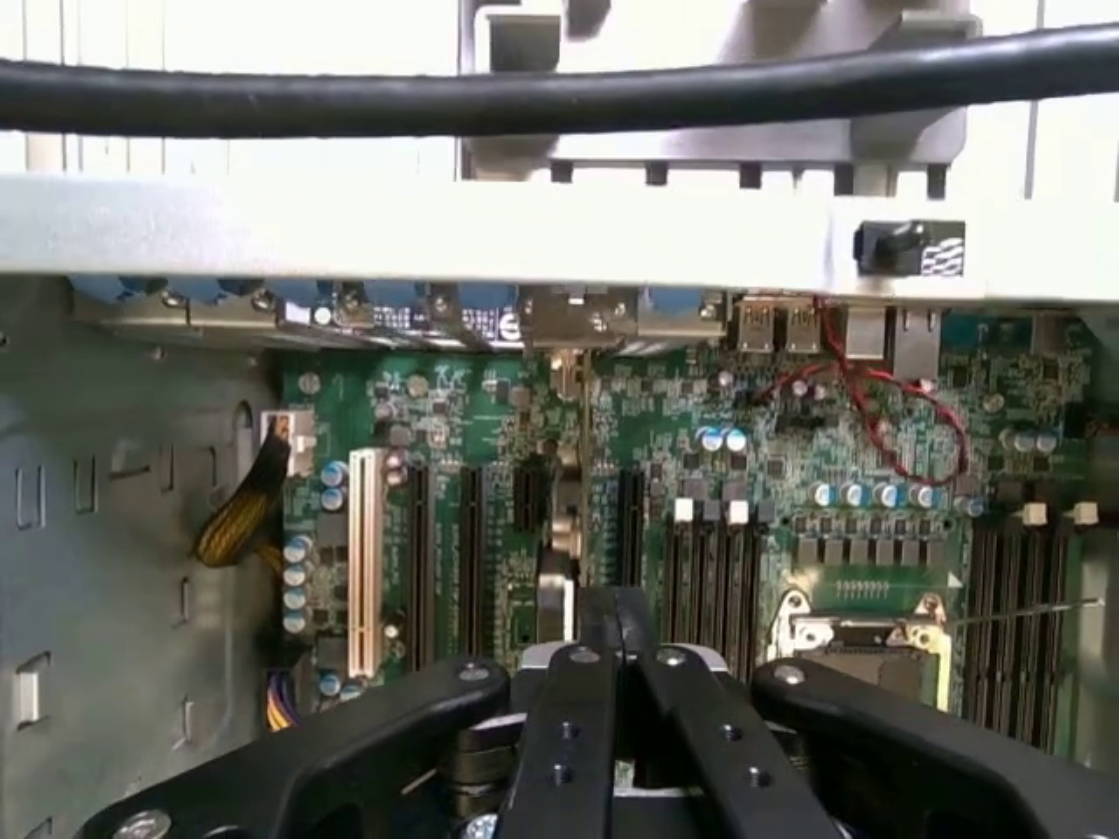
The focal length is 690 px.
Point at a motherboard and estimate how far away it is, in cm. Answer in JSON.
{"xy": [467, 488], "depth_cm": 26.4}
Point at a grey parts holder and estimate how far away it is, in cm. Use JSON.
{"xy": [724, 30], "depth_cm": 27.7}
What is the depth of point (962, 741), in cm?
8.7
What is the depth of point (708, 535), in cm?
26.6
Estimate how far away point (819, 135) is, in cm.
28.2
